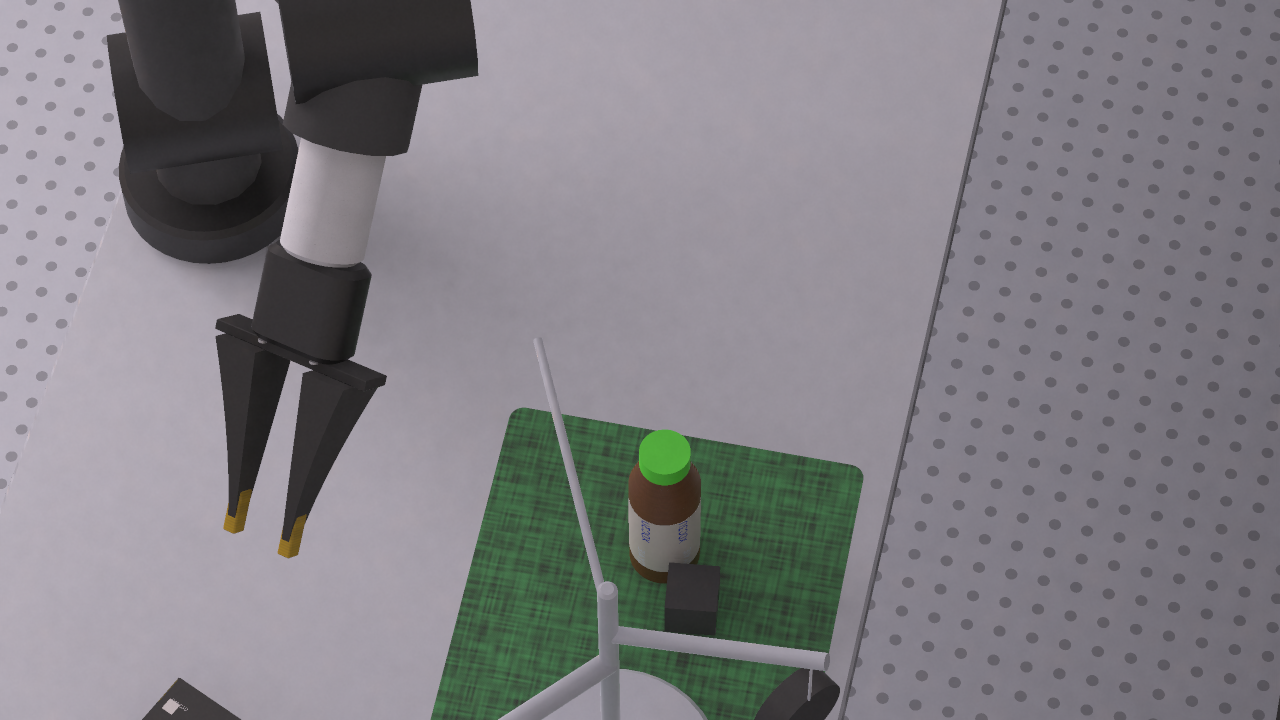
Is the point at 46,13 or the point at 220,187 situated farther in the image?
the point at 46,13

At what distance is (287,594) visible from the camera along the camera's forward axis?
7.066 feet

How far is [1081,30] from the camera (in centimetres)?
312.2

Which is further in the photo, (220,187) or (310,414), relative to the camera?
(220,187)

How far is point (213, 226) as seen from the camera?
2251mm

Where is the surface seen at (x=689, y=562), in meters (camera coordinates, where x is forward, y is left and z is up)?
(2.146, -0.030, -0.122)

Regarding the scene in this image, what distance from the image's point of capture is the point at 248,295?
2266 mm

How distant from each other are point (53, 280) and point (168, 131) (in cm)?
84.5

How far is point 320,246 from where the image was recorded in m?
1.861

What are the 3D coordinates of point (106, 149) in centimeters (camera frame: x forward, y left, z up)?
(306.1, 45.8, 18.1)

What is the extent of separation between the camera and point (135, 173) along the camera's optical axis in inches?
89.47

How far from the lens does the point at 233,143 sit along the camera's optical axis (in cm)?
219.1

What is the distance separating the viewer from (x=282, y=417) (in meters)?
2.219

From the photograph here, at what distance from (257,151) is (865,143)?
402 mm

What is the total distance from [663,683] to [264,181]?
428 mm

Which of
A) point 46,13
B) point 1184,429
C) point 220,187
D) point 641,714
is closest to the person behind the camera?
point 641,714

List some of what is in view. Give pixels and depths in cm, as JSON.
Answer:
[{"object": "bottle", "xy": [664, 506], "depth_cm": 207.9}]

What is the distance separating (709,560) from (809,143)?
31.6cm
